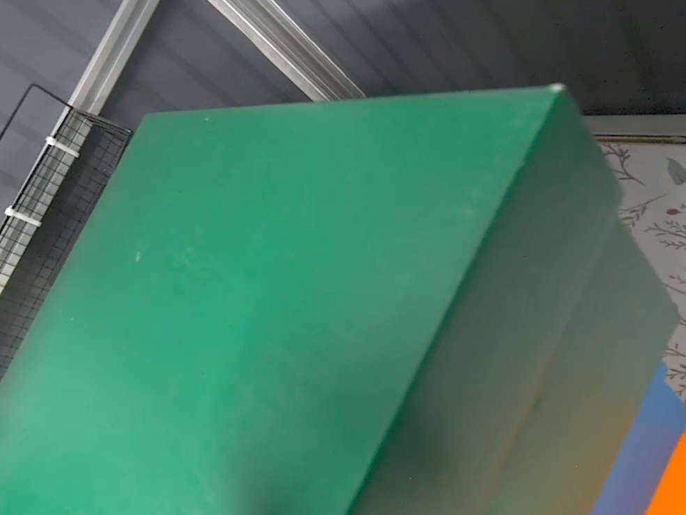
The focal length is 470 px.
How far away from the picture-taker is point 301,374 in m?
0.112

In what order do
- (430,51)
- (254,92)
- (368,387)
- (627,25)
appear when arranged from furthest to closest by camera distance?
(254,92) > (430,51) > (627,25) > (368,387)

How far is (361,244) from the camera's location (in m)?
0.120

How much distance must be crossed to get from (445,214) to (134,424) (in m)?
0.121

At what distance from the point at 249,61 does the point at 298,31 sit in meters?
0.082

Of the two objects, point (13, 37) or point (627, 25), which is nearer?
point (627, 25)

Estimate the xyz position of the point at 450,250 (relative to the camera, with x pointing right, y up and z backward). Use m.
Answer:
(0.023, 0.001, -0.101)

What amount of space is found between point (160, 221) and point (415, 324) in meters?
0.165

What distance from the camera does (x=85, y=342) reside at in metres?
0.221

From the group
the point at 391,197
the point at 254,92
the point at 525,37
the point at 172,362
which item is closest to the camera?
the point at 391,197

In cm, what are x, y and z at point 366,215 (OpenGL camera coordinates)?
(0.6, 1.0, -12.4)

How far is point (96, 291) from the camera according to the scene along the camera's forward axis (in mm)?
244

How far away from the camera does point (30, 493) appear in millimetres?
184

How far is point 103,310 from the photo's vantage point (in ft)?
0.728

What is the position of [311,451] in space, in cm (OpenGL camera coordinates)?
(-0.7, -3.9, -10.0)

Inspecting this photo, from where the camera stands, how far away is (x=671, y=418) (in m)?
0.229

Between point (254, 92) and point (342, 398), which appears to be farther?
point (254, 92)

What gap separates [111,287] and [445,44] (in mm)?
482

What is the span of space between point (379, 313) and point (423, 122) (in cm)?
5.1

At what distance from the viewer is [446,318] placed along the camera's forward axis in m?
0.094

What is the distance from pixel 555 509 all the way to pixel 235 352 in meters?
0.112

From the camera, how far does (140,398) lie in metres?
0.159

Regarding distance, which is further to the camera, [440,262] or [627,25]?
[627,25]
